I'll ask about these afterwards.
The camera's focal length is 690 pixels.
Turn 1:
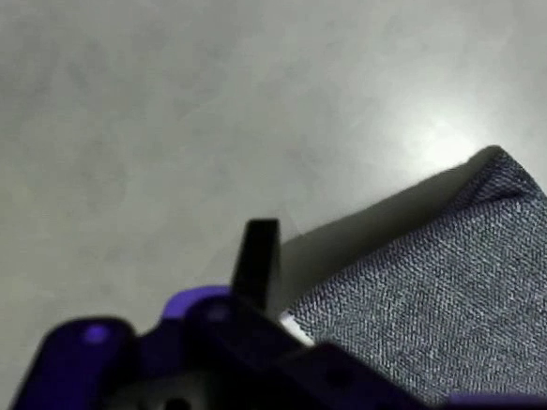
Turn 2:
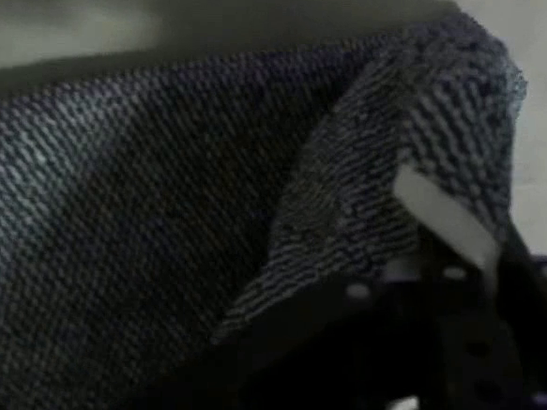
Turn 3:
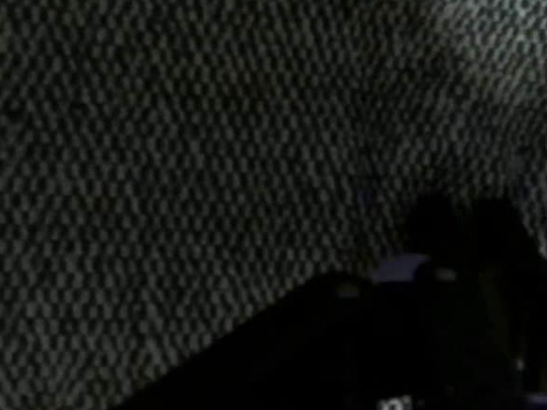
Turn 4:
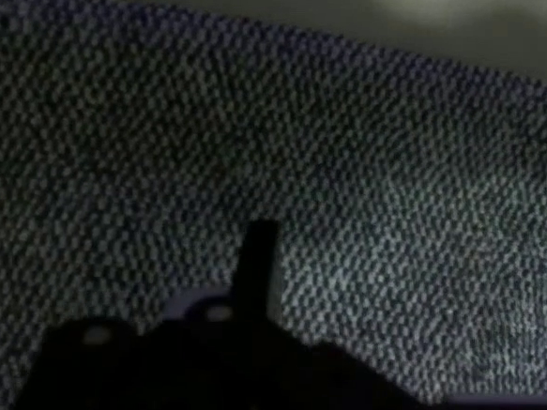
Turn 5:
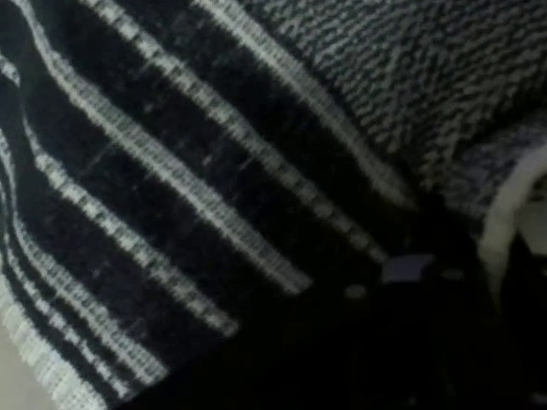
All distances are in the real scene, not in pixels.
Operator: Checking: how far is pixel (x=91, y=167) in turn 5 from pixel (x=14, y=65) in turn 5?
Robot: Somewhere around 4.2 centimeters.
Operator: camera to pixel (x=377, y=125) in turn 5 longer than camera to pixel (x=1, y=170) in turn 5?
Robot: no
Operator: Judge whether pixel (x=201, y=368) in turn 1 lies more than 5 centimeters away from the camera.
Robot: yes
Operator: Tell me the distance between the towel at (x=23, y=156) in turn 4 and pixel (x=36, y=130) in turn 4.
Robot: My estimate is 0.7 centimeters.
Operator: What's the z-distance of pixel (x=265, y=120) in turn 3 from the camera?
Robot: I'd estimate 16.0 centimeters.
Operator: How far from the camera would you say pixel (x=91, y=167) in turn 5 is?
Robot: About 18.7 centimeters.
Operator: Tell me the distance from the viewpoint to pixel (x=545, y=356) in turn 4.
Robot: 20.8 centimeters, roughly.
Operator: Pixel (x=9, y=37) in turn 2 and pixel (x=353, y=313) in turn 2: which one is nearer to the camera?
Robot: Pixel (x=353, y=313) in turn 2 is nearer.
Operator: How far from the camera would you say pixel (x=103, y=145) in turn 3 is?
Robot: The depth is 15.7 centimeters.
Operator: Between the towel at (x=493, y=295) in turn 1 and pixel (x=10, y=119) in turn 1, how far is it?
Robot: roughly 33.8 centimeters
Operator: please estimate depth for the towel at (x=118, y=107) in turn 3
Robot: Looks like 15.6 centimeters.
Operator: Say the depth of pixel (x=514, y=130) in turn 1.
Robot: It's roughly 45.9 centimeters from the lens.
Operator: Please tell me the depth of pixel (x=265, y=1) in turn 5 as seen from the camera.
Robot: It's about 16.6 centimeters away.
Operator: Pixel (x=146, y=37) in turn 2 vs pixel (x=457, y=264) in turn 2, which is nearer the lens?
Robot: That's pixel (x=457, y=264) in turn 2.
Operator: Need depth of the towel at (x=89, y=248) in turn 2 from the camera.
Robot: Somewhere near 23.2 centimeters.
